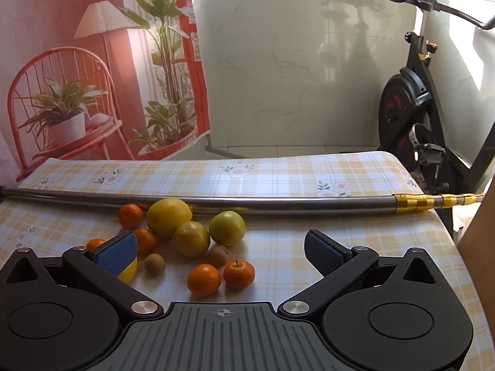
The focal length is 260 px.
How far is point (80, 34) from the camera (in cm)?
69.1
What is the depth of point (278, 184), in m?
0.44
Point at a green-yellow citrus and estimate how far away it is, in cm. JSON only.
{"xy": [227, 228], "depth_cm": 31.4}
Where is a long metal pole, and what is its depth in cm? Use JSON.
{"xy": [267, 203], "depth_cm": 35.9}
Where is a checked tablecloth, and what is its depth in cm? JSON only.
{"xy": [302, 172], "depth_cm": 45.9}
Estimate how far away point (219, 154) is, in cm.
144.3
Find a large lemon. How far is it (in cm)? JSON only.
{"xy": [170, 217], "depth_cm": 33.5}
